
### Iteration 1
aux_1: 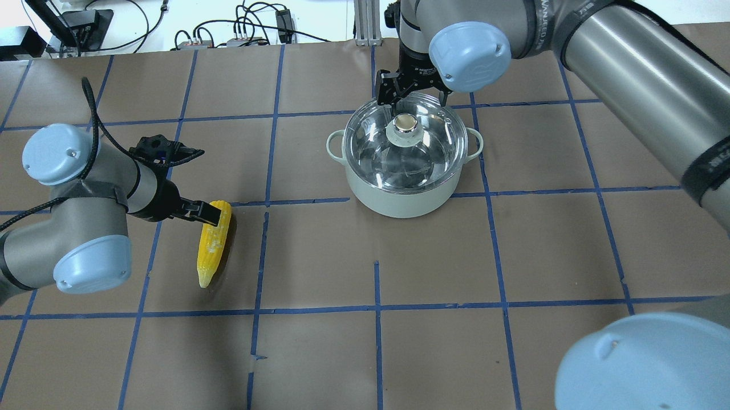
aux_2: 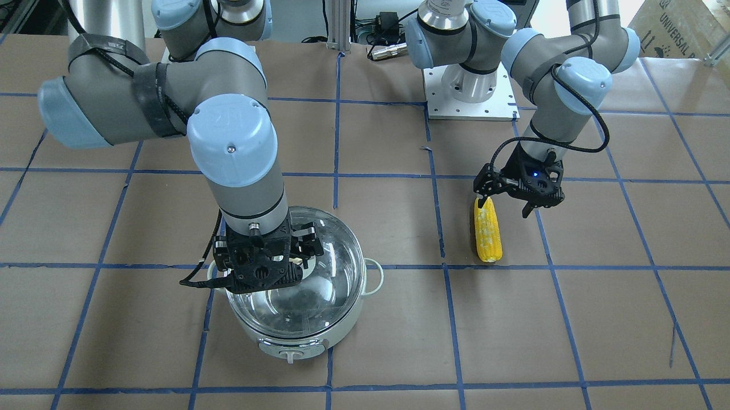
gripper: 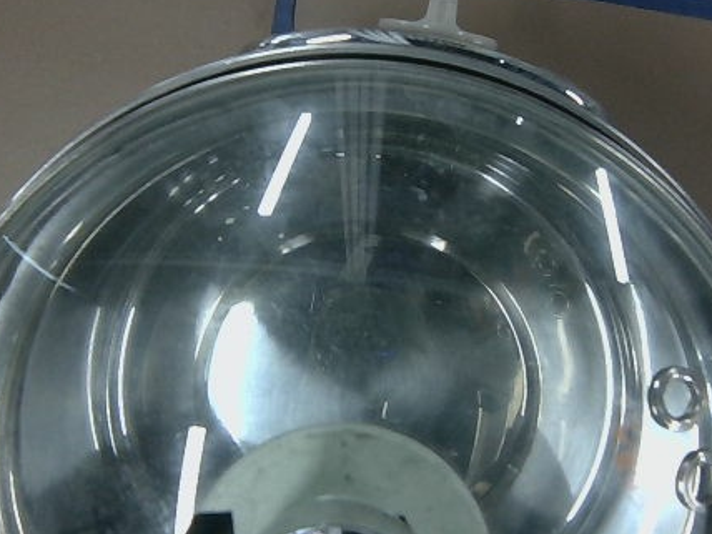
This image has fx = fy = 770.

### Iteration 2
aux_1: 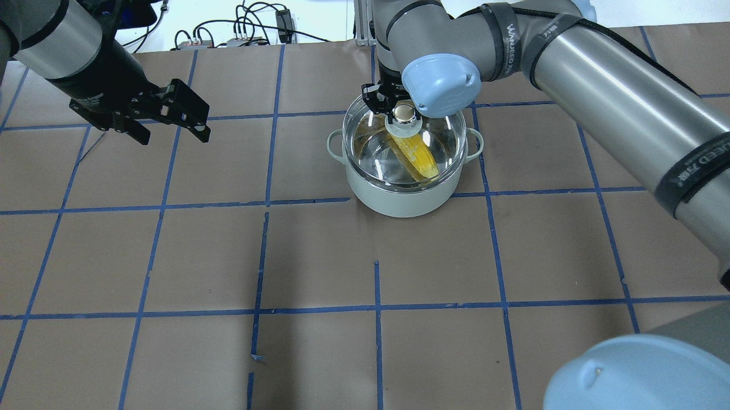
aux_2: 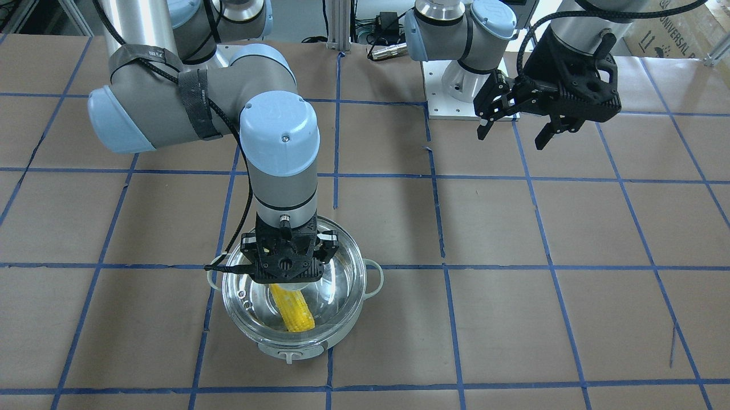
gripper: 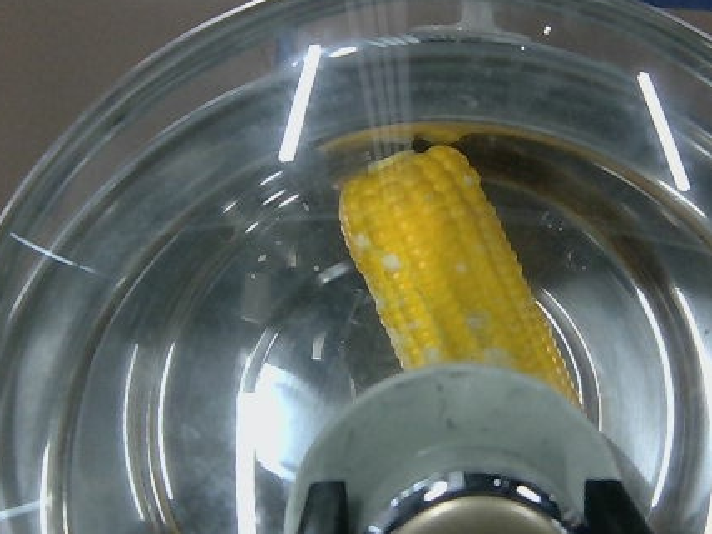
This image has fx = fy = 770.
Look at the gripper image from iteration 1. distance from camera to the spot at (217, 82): 19 cm
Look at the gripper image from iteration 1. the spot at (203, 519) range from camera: 14 cm
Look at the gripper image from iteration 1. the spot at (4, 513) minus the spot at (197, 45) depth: -10 cm
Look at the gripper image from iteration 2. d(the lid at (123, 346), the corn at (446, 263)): 9 cm
